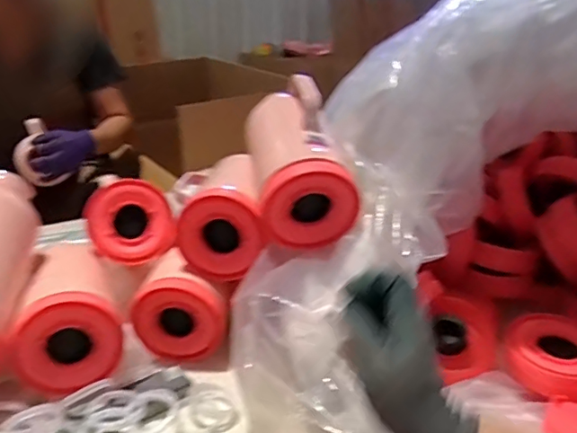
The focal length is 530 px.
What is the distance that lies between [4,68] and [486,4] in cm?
123.3

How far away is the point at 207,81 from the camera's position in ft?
6.091

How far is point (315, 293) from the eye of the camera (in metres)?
0.646

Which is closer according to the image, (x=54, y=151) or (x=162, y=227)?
(x=162, y=227)

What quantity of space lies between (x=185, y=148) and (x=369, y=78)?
630mm

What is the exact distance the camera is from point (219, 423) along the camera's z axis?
0.653 metres

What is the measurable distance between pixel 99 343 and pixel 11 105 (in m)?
0.996

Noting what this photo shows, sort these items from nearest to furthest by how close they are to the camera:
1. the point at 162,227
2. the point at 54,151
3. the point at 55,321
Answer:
the point at 55,321
the point at 162,227
the point at 54,151

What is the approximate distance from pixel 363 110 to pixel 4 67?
1.058 m

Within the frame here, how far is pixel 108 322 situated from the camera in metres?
0.650

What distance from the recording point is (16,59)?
4.445 ft

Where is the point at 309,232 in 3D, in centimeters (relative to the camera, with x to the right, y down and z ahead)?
(2.8, 2.1, 69.2)

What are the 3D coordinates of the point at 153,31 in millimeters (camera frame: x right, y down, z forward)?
(-695, -949, 2704)

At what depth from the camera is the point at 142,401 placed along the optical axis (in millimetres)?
634

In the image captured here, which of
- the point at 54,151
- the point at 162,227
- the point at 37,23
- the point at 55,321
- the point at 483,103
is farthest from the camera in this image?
the point at 37,23

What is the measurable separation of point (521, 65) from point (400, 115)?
16.1 cm

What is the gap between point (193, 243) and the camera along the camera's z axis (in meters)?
0.731

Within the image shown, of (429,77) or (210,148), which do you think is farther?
(210,148)

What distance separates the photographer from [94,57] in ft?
4.611

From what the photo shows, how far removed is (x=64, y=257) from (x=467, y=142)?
1.982 ft

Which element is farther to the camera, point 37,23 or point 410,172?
point 37,23

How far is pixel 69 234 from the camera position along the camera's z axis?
1.049 metres

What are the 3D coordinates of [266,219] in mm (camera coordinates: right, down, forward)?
(-29, 4, 688)
